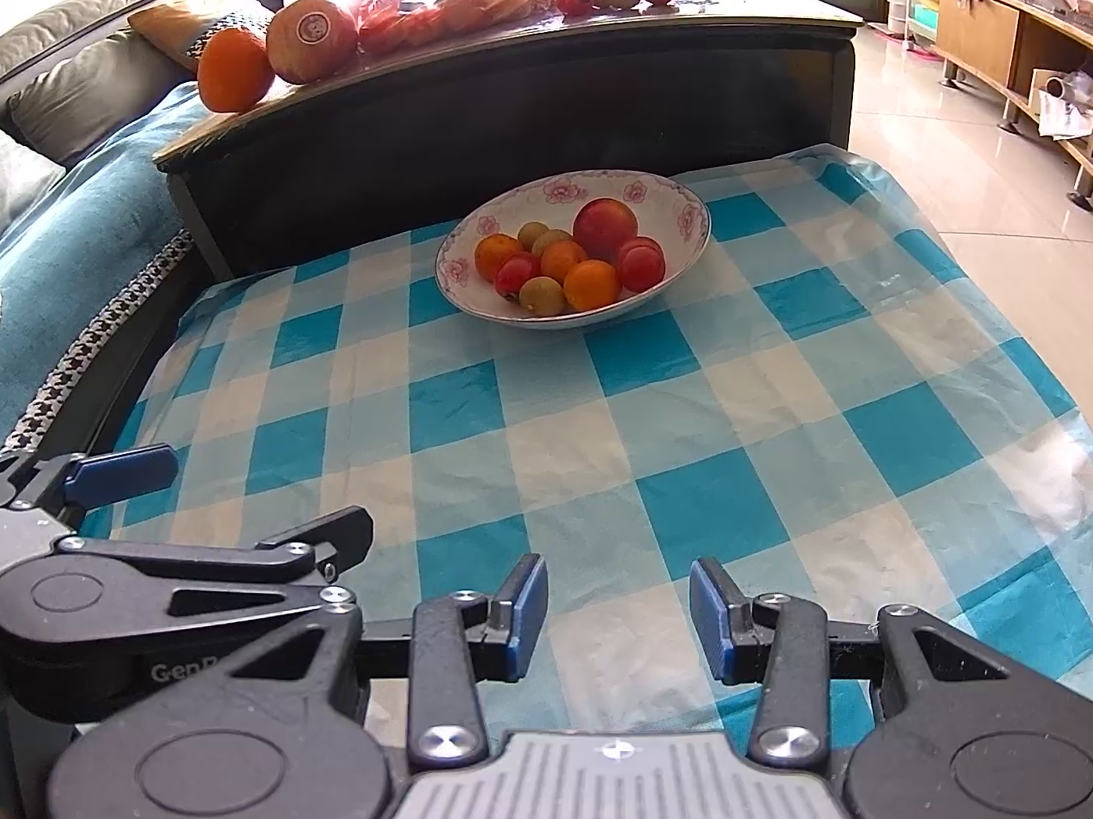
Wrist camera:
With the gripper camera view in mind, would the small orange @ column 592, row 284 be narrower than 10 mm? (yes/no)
No.
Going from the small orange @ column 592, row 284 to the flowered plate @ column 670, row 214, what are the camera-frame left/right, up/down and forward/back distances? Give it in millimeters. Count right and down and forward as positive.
(52, -70, 63)
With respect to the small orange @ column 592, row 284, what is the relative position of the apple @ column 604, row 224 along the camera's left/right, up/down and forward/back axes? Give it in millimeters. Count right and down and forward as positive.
(6, -47, 24)
